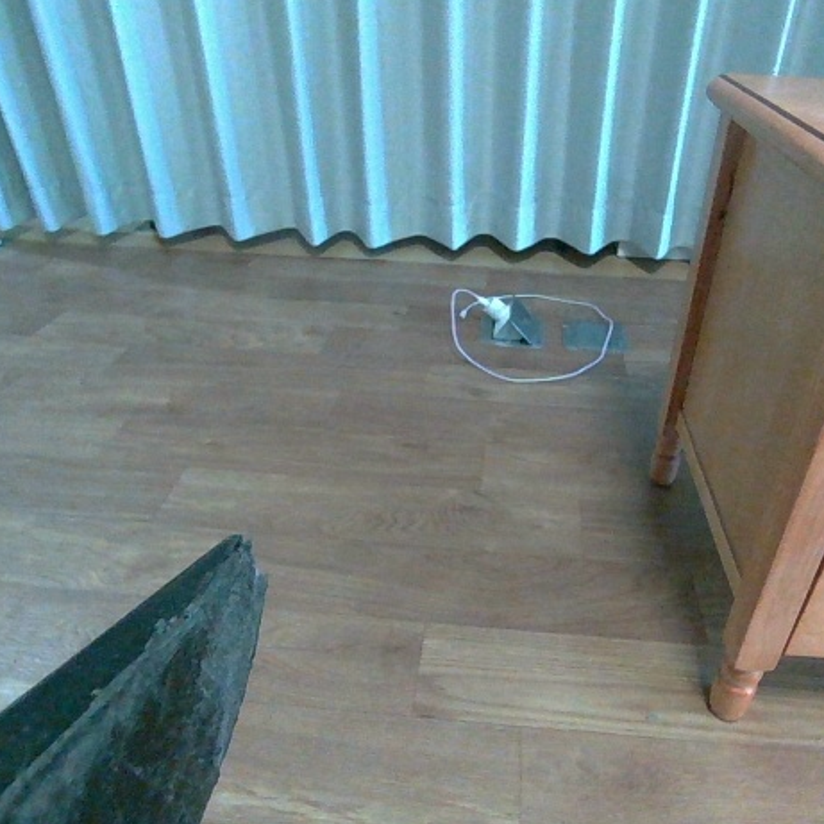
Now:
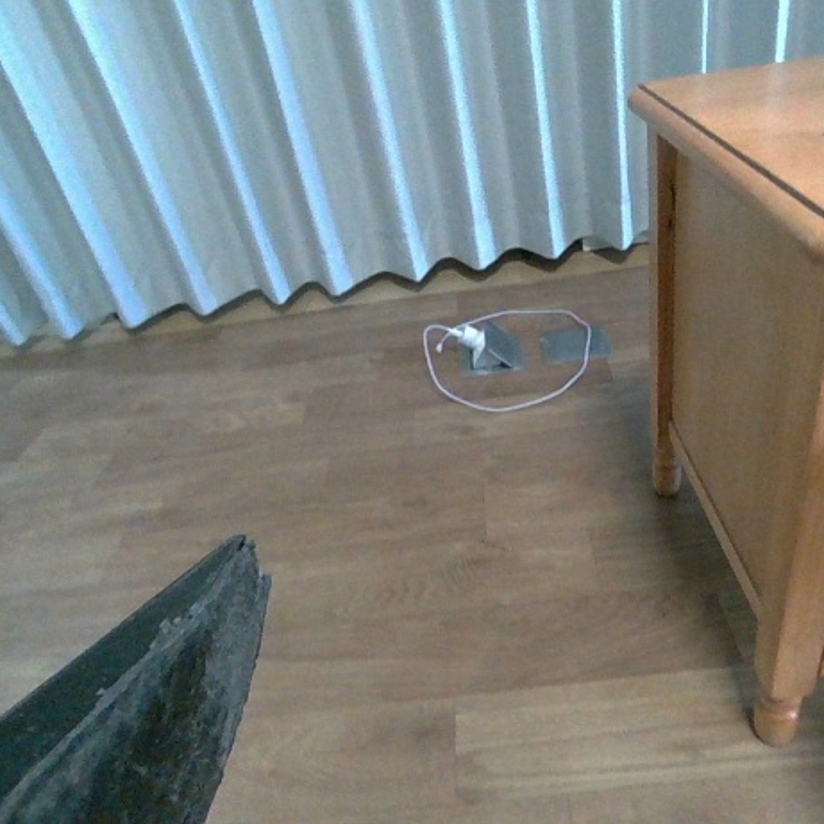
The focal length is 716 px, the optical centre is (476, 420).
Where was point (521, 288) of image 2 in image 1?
[551, 277]
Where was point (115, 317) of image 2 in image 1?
[151, 225]
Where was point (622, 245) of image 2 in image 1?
[657, 255]
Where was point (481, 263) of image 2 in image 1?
[518, 245]
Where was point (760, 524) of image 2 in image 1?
[757, 498]
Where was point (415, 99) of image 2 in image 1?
[489, 72]
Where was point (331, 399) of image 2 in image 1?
[350, 340]
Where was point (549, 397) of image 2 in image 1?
[562, 378]
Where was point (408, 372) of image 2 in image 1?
[429, 330]
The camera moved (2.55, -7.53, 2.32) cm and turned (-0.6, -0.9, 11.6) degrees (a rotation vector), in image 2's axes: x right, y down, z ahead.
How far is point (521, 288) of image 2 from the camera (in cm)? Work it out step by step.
In image 1: (551, 277)
Lens distortion: small
Without the rotation = (551, 277) rotated by (0.6, 0.9, -11.6) degrees = (531, 256)
Shift in y = 256 - 288 = -32 px
Pixels from centre = 256 - 420 = -164 px
Depth = (focal length * move down - pixels from centre * move ahead) / shift = (716 * (-7.53) - (-164) * 2.32) / (-32) = (-5391.48 - (-380.48)) / (-32) = -5011 / (-32) = 156.6 cm
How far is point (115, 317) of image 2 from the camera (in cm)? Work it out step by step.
In image 1: (151, 225)
Lens distortion: small
Without the rotation = (151, 225) rotated by (0.6, 0.9, -11.6) degrees = (131, 286)
Shift in y = 286 - 317 = -31 px
Pixels from centre = 286 - 420 = -134 px
Depth = (focal length * move down - pixels from centre * move ahead) / shift = (716 * (-7.53) - (-134) * 2.32) / (-31) = (-5391.48 - (-310.88)) / (-31) = -5080.6 / (-31) = 163.9 cm
